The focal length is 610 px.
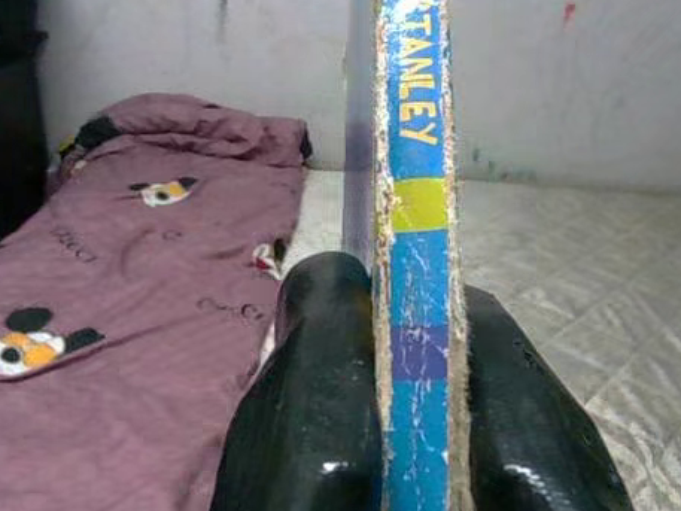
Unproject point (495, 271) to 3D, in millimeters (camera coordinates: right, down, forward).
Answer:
(259, 27, 1007)

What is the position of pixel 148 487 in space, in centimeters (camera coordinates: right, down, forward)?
(-16.9, 20.4, 53.1)

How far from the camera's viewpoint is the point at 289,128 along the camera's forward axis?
128.0 centimetres

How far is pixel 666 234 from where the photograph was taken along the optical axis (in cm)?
121.0

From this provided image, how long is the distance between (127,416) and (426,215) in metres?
0.62

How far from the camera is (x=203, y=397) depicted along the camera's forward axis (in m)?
0.66

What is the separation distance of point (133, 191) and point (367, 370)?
1127 mm

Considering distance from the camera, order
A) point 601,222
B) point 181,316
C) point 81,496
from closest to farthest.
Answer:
1. point 81,496
2. point 181,316
3. point 601,222

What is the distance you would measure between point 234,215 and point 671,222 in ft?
3.00

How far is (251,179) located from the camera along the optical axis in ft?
3.94

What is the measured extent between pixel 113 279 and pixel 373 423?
2.828ft

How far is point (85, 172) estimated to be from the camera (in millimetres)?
1203

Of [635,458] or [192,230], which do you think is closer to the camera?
[635,458]

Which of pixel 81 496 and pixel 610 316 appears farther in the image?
pixel 610 316

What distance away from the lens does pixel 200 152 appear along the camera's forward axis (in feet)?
4.23

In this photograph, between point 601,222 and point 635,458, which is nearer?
point 635,458

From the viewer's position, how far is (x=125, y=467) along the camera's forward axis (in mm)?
555

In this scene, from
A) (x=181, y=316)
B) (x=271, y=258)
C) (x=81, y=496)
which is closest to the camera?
(x=81, y=496)

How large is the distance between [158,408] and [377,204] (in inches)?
24.33

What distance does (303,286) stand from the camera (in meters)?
0.08

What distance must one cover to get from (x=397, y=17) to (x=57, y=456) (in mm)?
601

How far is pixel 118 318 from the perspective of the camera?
2.567 feet

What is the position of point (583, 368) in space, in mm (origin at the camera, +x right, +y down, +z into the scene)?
(315, 147, 777)
